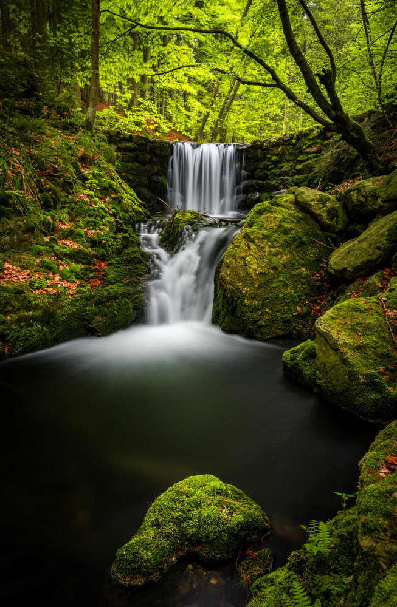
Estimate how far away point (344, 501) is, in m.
2.418
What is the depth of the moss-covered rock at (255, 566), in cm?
193.0
